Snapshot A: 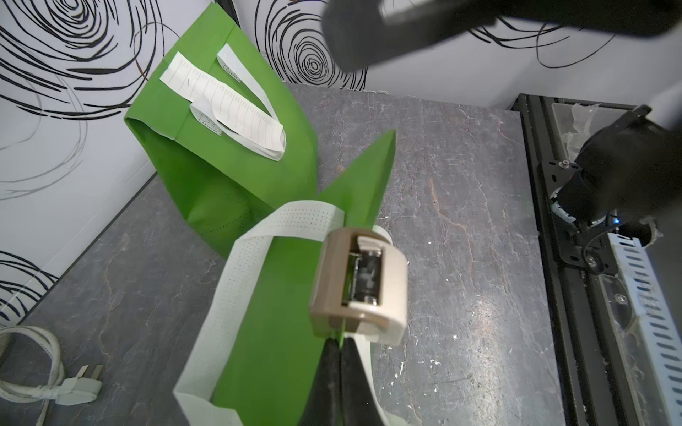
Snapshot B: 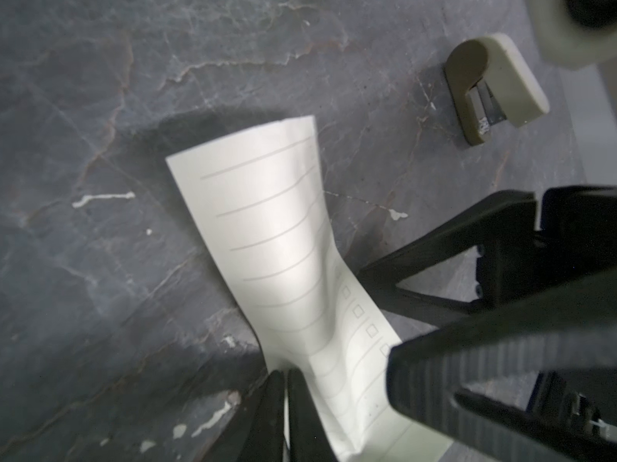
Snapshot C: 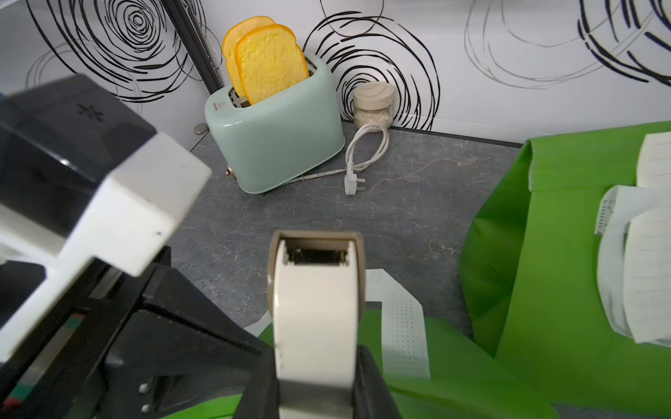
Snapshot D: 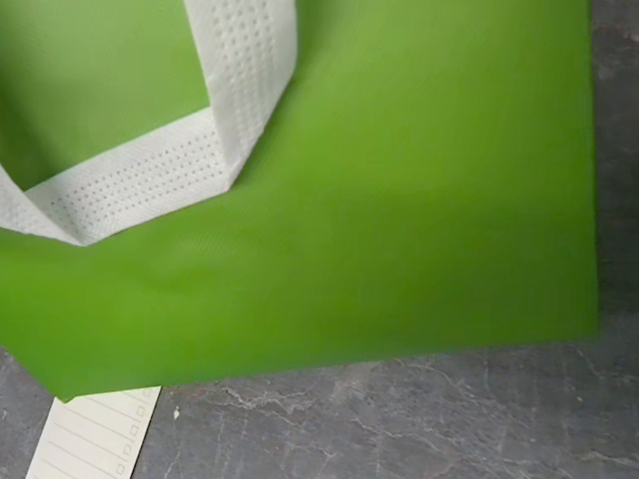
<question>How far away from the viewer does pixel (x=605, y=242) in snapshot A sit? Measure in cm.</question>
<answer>34.3</answer>
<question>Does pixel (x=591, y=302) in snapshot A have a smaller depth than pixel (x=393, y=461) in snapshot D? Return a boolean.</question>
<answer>false</answer>
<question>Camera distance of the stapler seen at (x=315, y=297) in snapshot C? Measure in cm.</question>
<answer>7.1</answer>
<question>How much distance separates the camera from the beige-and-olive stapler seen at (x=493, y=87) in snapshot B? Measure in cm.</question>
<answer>18.4</answer>
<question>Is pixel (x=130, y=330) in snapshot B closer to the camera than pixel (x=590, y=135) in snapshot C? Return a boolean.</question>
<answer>true</answer>
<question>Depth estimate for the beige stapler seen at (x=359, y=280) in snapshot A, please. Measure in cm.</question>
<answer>7.5</answer>
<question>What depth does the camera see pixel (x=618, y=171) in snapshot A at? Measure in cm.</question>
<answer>28.3</answer>
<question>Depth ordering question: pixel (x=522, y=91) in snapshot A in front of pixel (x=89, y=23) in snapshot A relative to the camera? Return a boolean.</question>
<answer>false</answer>
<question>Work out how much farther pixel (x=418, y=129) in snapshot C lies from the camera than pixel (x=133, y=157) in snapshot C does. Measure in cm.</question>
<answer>53.5</answer>
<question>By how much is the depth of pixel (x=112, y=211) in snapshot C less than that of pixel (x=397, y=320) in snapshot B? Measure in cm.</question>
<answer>7.5</answer>
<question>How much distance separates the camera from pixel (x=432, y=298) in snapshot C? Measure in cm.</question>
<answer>38.2</answer>
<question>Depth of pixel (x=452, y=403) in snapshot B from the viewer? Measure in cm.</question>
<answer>6.6</answer>
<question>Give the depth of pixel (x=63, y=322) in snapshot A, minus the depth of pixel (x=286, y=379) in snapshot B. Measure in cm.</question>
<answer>25.2</answer>
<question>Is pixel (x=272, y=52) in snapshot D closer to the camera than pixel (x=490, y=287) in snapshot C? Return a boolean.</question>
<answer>true</answer>
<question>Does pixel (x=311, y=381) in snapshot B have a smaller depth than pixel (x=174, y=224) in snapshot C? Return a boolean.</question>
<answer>false</answer>
